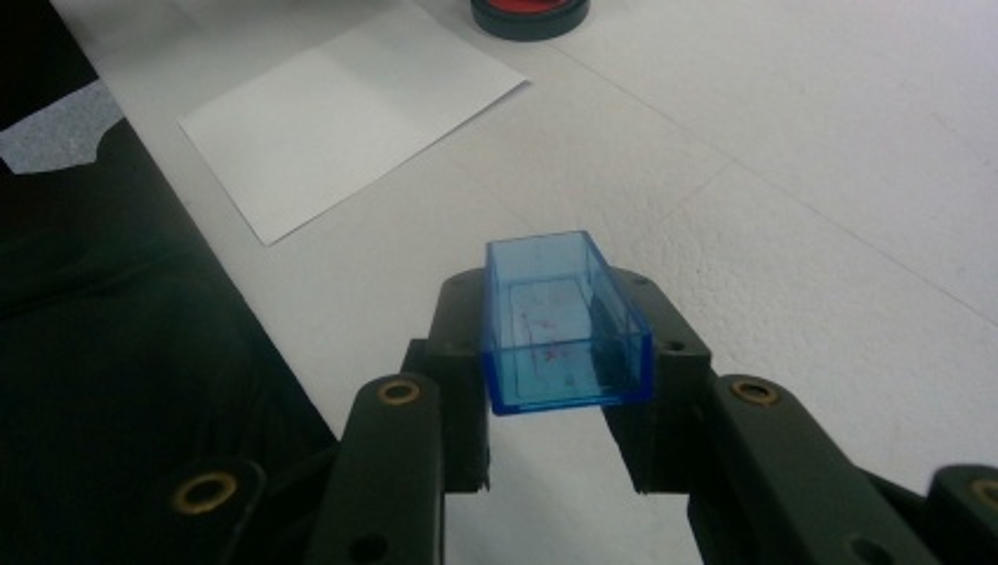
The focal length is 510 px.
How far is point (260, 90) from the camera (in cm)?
27.4
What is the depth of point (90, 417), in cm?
19.6
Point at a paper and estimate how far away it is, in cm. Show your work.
Position in the image: (307, 135)
Edge pixels: (222, 183), (457, 39)
Apparent size = √((457 - 222)² + (183 - 39)²) = 276 px
Actual size ≈ 14.5 cm
Depth = focal length × actual size / apparent size = 510 × 14.5 / 276 = 26.8 cm
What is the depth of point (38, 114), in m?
1.160
